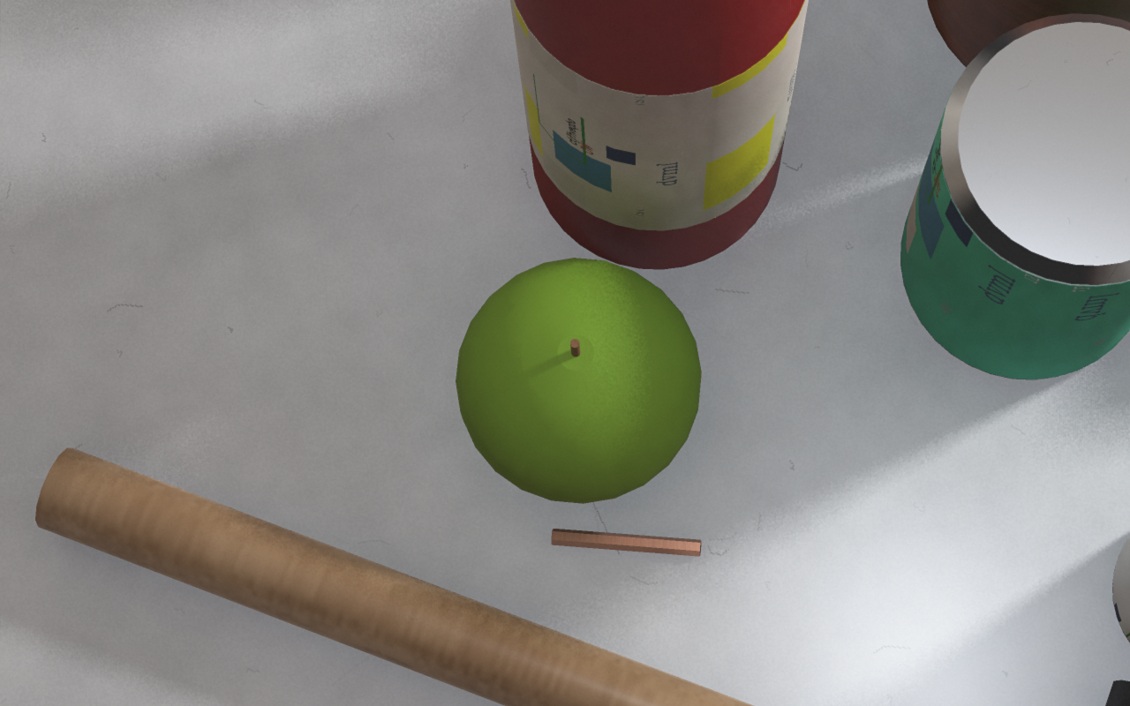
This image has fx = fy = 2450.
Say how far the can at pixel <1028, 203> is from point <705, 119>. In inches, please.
3.4
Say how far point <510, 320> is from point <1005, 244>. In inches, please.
5.4
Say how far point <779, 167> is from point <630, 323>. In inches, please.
3.9
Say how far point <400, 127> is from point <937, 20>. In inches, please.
6.6
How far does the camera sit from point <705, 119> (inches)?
24.1
